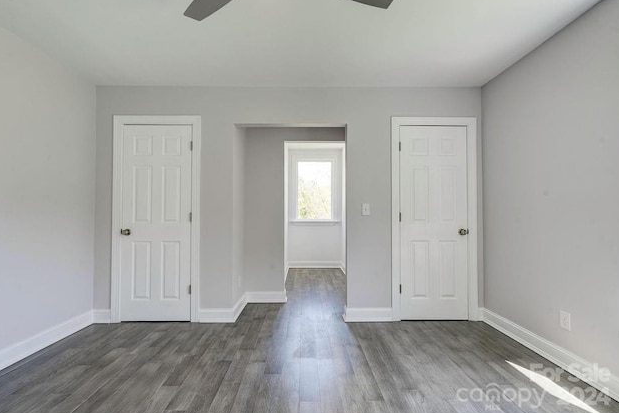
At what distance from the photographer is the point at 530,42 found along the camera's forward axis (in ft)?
8.22

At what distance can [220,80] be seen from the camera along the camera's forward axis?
3.24 meters

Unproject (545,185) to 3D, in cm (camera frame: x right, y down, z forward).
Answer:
(186, -16, 252)

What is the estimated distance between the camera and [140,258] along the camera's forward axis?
3357 millimetres

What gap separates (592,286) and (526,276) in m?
0.64

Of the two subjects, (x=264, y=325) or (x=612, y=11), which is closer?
(x=612, y=11)

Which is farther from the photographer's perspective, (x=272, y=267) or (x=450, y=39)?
(x=272, y=267)

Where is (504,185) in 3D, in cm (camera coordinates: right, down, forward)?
(185, -20, 304)

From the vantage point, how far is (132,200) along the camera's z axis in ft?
11.0

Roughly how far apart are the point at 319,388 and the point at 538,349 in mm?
1832

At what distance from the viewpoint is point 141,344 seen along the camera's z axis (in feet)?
9.04

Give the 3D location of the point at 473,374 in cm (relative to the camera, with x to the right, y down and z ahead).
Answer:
(113, 115, 219)

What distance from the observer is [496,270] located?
3.16 meters

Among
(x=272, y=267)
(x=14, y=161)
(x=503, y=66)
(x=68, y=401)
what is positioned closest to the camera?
(x=68, y=401)

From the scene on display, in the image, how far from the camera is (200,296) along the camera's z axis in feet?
10.9

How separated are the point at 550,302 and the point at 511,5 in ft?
7.04

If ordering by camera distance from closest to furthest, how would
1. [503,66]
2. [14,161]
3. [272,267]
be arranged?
1. [14,161]
2. [503,66]
3. [272,267]

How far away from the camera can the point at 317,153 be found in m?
6.48

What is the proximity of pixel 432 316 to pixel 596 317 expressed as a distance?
1486 millimetres

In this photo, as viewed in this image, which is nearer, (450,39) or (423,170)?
(450,39)

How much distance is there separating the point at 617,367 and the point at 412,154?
7.43 ft

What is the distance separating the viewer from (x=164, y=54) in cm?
274

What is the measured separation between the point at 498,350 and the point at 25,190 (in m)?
3.98
